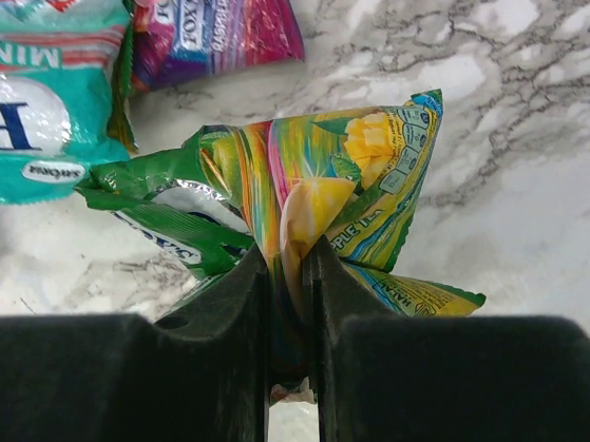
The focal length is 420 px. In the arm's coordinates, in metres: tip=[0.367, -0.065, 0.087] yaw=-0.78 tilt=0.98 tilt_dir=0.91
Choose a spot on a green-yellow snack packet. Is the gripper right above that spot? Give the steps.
Green-yellow snack packet: pixel (336, 174)
Spot straight below the gripper: (321, 237)
Offset right in the picture ≈ 0.019 m
Offset up in the picture ≈ 0.020 m
Picture right, in the arm's axes = (cos(yaw), sin(yaw)) = (cos(-0.78), sin(-0.78)) = (0.711, -0.703)
Picture up, in the arm's axes = (-sin(yaw), cos(yaw)) = (0.703, 0.711)
Move = offset right × picture right + offset up × picture up = 0.019 × (0.711, -0.703) + 0.020 × (0.703, 0.711) = (0.028, 0.001) m
New position = tip + move = (0.367, -0.065) + (0.028, 0.001) = (0.395, -0.064) m
Distance to move = √(0.028² + 0.001²) = 0.028 m
Lined up (within 0.02 m)? 0.028 ≥ 0.02, so no
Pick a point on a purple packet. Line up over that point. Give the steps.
Purple packet: pixel (210, 4)
Spot straight below the gripper: (321, 237)
Offset right in the picture ≈ -0.045 m
Offset up in the picture ≈ 0.111 m
Picture right, in the arm's axes = (cos(yaw), sin(yaw)) = (cos(-0.78), sin(-0.78)) = (0.711, -0.703)
Picture up, in the arm's axes = (-sin(yaw), cos(yaw)) = (0.703, 0.711)
Move = offset right × picture right + offset up × picture up = -0.045 × (0.711, -0.703) + 0.111 × (0.703, 0.711) = (0.046, 0.111) m
New position = tip + move = (0.367, -0.065) + (0.046, 0.111) = (0.413, 0.046) m
Distance to move = √(0.046² + 0.111²) = 0.120 m
Lined up to begin with (within 0.02 m)? 0.120 ≥ 0.02, so no
